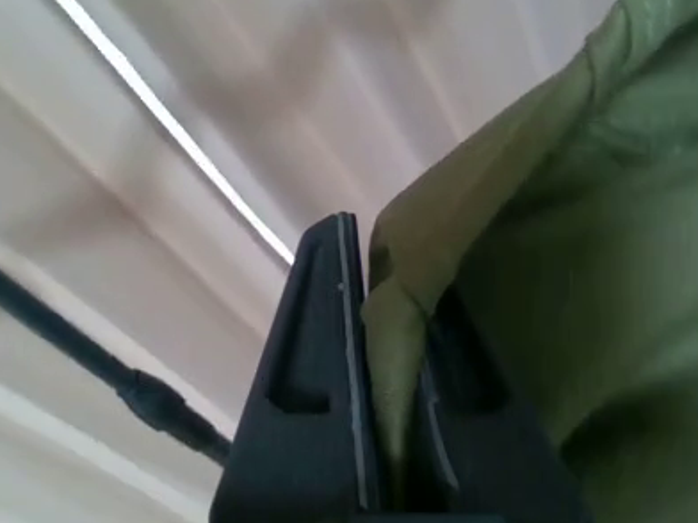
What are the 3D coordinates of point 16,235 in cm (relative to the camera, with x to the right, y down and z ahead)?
(-35.8, -2.8, 60.1)

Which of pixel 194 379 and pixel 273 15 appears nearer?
pixel 273 15

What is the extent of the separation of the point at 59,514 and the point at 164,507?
17.5cm

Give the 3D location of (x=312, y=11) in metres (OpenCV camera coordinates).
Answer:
(-0.035, -0.239, 0.548)

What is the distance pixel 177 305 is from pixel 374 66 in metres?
0.386

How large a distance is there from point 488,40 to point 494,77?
46 mm

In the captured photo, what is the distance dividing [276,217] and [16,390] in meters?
0.417

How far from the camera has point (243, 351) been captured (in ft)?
2.721

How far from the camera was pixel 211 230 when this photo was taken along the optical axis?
659 millimetres

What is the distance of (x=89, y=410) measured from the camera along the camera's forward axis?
792 millimetres

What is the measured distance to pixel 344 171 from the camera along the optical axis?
689 mm

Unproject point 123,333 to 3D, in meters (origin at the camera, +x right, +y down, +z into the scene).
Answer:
(-0.289, 0.092, 0.723)

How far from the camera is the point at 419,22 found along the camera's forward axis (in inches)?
23.46

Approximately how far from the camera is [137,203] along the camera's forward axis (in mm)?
630

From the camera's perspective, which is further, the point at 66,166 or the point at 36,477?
the point at 36,477

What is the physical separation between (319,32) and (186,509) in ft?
2.835

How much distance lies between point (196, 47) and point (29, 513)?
0.792 meters

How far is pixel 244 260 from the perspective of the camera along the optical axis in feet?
2.308

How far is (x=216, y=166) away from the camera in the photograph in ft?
1.985

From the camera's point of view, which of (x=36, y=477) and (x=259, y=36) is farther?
(x=36, y=477)

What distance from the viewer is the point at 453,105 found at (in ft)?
2.194
